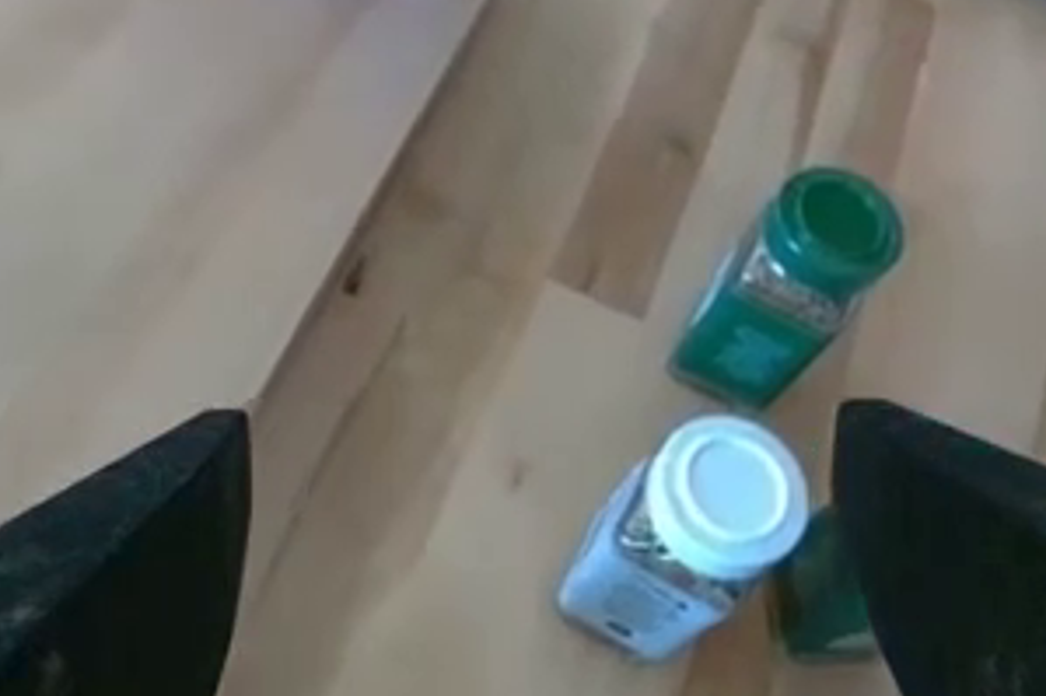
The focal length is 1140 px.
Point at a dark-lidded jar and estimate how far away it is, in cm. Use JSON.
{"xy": [820, 246], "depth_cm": 37.3}
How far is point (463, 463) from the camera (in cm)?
42.9
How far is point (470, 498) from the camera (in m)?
0.42
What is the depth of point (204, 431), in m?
0.10
